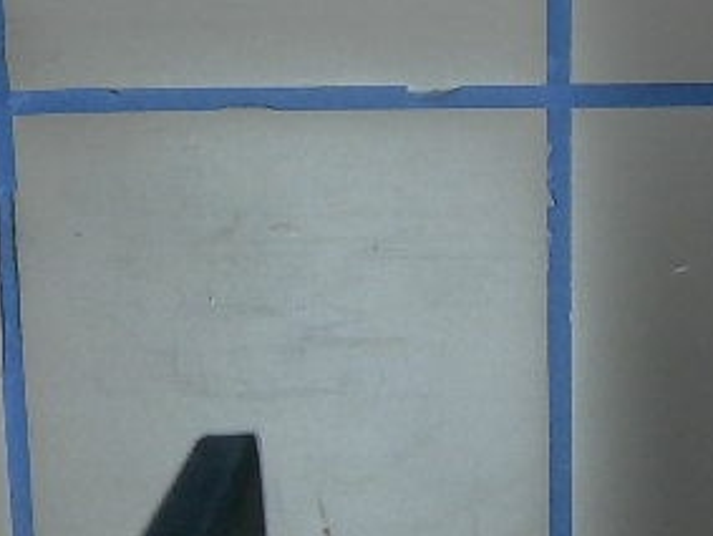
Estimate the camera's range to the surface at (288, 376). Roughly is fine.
Around 52 centimeters
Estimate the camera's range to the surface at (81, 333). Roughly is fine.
Around 54 centimeters
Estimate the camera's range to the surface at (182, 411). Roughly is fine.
Around 54 centimeters
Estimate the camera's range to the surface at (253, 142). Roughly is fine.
Around 51 centimeters
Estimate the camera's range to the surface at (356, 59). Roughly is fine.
Around 49 centimeters
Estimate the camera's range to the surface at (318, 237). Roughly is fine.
Around 51 centimeters
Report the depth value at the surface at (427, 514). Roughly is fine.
Around 52 centimeters
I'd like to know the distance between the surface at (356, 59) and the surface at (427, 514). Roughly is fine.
Around 20 centimeters
